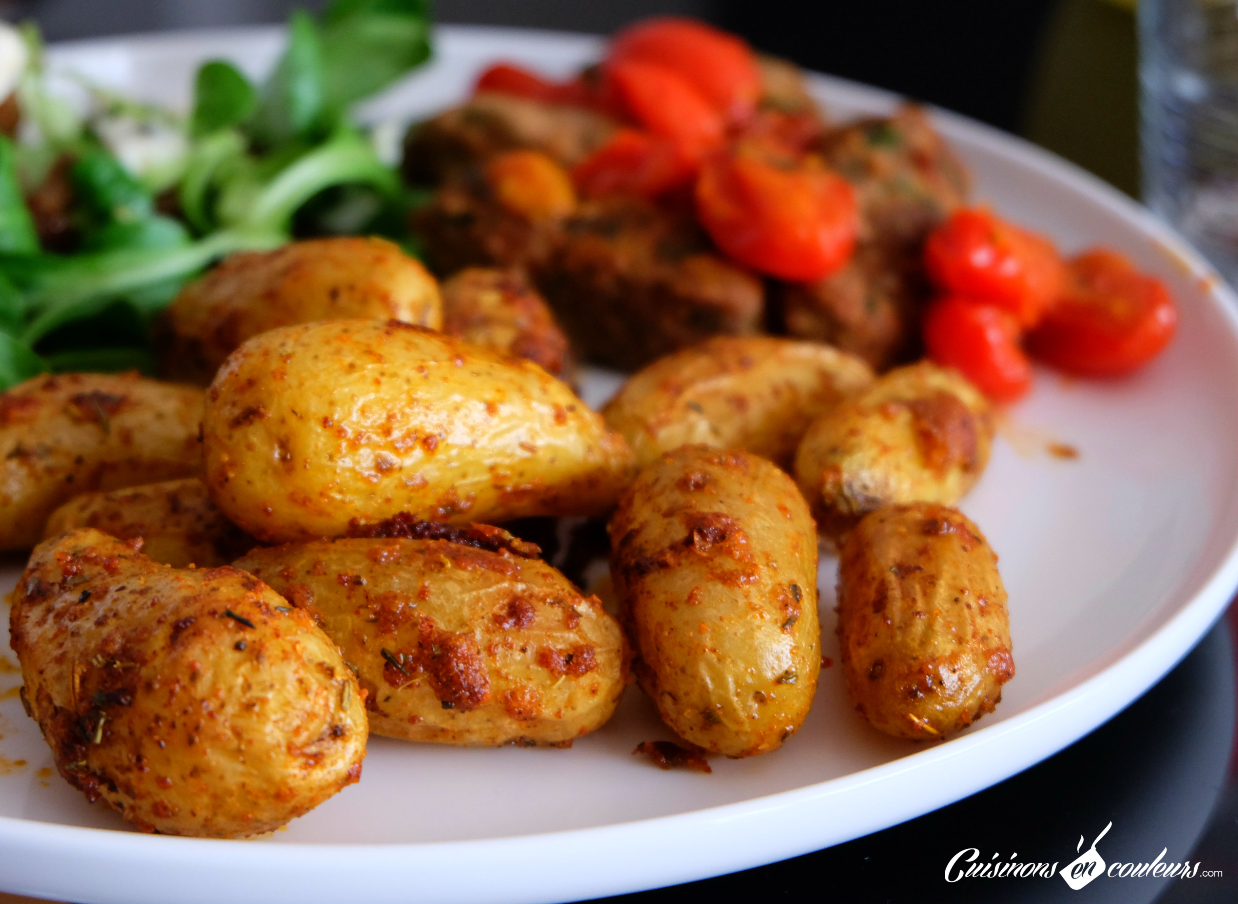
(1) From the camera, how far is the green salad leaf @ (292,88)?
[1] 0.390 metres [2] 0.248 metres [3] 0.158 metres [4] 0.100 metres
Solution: [1]
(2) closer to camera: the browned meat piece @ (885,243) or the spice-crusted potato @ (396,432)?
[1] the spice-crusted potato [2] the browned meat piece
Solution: [1]
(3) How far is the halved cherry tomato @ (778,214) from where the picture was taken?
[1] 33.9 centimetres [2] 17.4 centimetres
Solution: [1]
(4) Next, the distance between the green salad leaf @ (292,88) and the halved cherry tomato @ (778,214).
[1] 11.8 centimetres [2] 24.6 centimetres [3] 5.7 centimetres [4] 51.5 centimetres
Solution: [1]
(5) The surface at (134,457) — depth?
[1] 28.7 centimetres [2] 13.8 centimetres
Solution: [1]
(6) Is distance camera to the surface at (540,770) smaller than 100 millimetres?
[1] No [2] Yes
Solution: [1]
